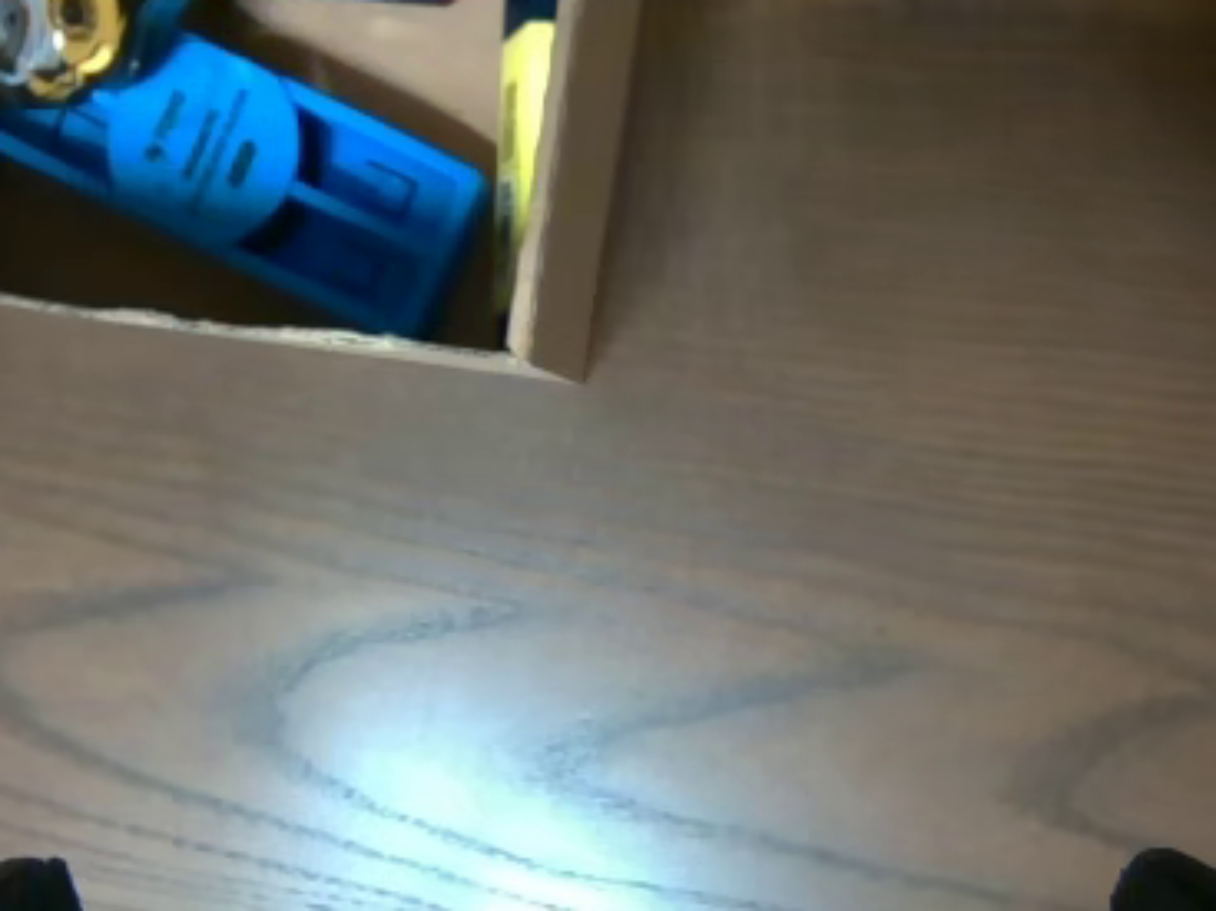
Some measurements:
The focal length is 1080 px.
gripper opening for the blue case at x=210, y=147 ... 4.9 cm
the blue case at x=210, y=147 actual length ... 10.9 cm
